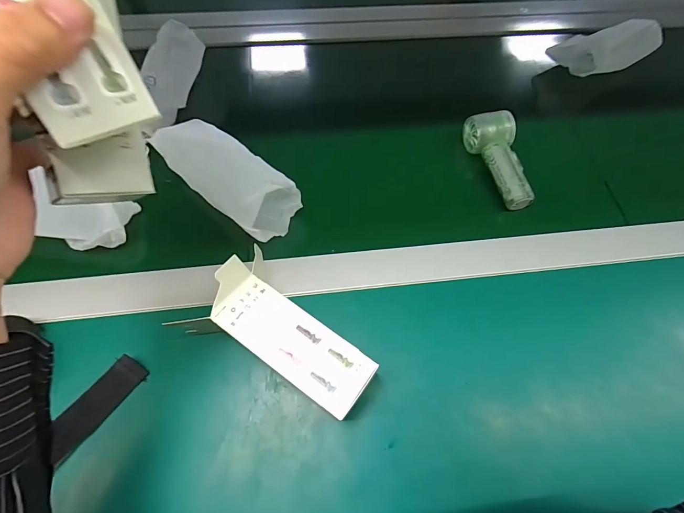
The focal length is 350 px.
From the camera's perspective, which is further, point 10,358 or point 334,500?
point 334,500

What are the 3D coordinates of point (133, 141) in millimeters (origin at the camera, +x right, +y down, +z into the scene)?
(-123, -69, 221)

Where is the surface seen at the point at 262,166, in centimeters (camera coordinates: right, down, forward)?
(-7.3, -8.4, 34.1)

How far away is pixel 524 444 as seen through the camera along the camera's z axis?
270 mm

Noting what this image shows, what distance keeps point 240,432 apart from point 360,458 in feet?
0.31

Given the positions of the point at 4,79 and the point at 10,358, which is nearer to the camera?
the point at 4,79

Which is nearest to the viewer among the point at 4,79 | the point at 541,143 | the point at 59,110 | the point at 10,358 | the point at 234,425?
the point at 4,79

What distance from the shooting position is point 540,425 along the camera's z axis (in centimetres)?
27.3

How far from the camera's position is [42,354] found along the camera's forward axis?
0.639 ft

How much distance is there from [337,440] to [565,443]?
0.18 metres

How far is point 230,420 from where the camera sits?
0.942 ft

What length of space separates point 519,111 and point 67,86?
569mm

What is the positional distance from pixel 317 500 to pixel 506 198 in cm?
32.2

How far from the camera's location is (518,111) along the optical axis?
54.0 cm

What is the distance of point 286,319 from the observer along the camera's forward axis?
0.27m

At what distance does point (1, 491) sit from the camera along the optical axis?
0.17 m

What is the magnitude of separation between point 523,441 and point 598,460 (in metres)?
0.05

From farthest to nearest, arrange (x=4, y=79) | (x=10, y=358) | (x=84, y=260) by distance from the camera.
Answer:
(x=84, y=260) → (x=10, y=358) → (x=4, y=79)

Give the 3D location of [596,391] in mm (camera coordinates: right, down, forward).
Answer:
(217, 115, 286)

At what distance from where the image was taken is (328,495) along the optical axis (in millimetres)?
258

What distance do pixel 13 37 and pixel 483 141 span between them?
0.37 m

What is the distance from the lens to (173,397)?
29.8 centimetres
